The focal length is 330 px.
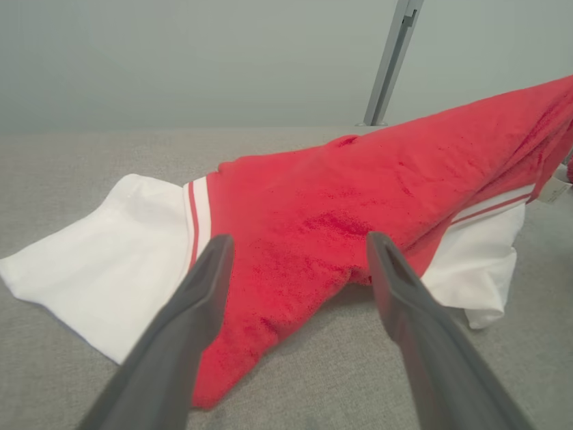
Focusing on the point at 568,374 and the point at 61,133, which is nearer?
the point at 568,374

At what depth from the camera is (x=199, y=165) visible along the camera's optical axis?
1.074ft

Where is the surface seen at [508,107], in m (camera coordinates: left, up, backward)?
(-0.166, 0.081, -0.240)

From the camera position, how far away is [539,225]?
1.119 feet

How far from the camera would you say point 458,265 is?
0.237 m

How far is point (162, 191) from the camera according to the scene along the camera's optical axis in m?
0.259

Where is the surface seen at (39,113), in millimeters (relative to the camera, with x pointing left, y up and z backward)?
(440, 180, -609)

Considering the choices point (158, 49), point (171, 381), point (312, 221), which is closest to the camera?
point (171, 381)

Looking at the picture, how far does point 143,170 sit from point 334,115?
59.1cm

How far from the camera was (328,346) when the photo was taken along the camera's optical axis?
199 mm

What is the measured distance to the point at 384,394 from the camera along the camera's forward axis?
183 mm

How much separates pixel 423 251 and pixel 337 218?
73 mm

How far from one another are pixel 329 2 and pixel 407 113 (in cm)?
36.1

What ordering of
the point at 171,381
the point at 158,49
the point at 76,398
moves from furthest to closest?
the point at 158,49 > the point at 76,398 > the point at 171,381

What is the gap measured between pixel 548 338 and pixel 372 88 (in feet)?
2.267

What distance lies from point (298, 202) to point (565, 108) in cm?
21.9

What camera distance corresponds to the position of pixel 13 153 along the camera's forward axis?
307 mm

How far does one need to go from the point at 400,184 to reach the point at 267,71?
560 mm

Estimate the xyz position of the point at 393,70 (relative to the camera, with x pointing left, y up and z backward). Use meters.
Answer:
(-0.253, 0.342, -0.784)

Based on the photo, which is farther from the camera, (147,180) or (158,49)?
(158,49)

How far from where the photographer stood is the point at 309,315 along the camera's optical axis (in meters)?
0.190

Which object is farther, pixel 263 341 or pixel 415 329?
pixel 263 341

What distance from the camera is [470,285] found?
0.735 ft
